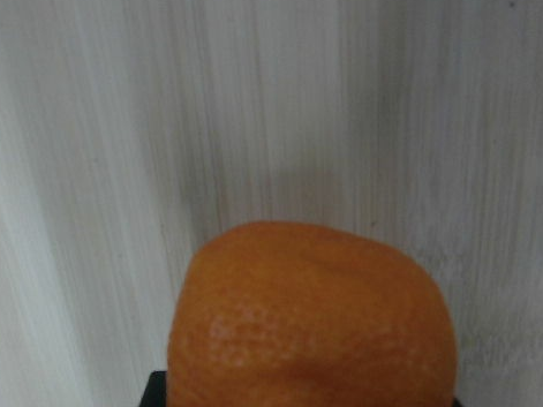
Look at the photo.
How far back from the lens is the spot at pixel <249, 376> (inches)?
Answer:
It's roughly 4.4 in from the lens.
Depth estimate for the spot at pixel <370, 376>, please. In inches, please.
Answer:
4.4 in or so.
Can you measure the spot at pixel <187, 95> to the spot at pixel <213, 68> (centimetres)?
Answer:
Roughly 1.1 cm.
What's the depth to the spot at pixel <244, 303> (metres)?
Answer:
The depth is 0.114 m.
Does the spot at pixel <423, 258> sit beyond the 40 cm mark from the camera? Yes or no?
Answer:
No.
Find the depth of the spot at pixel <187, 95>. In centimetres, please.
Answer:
It's 15.5 cm away.
